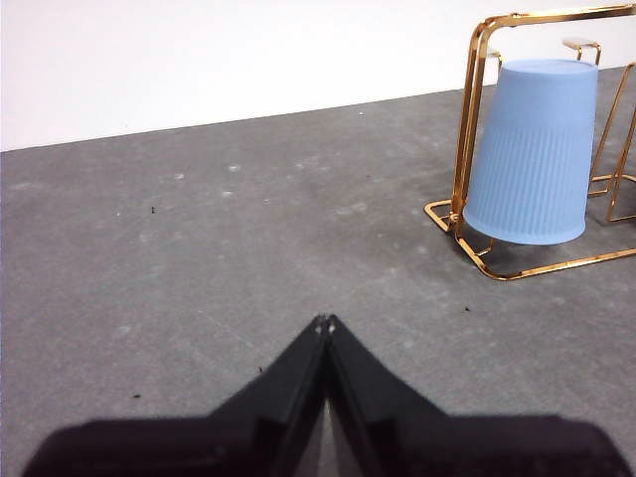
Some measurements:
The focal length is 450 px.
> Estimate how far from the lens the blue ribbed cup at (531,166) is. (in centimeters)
28.0
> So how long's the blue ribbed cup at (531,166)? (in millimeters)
115
